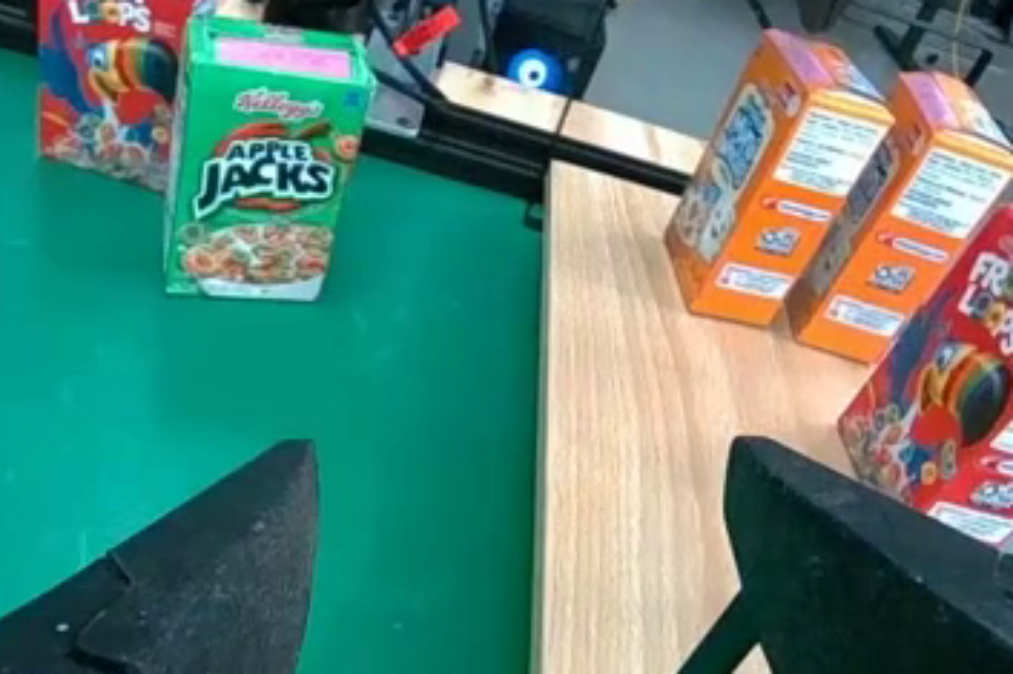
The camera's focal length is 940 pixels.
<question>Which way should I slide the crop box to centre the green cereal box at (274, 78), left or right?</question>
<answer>Left.</answer>
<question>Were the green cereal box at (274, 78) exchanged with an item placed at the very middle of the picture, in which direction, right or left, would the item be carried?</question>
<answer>Left.</answer>
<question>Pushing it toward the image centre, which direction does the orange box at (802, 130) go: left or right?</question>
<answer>Left.</answer>
